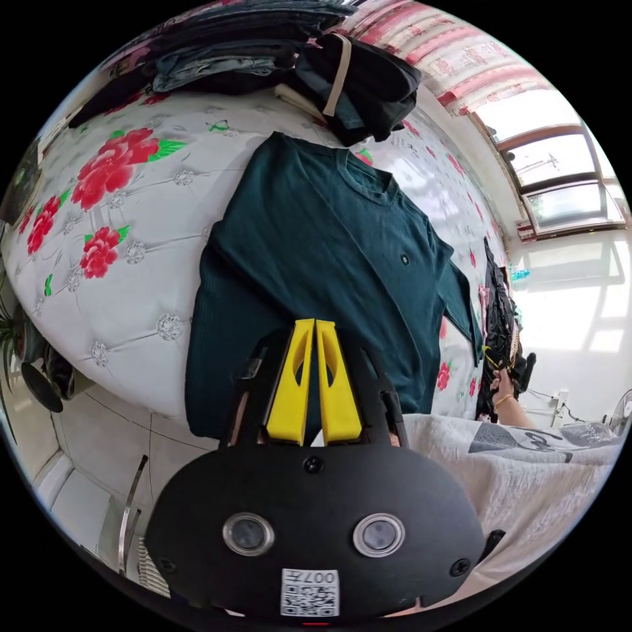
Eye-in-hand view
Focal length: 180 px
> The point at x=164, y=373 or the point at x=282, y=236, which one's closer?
The point at x=164, y=373
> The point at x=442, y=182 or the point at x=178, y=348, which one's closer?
The point at x=178, y=348
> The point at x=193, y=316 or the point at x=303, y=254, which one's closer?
The point at x=193, y=316
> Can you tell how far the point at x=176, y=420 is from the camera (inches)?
9.1 inches
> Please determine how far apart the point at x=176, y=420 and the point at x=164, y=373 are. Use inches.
3.5 inches
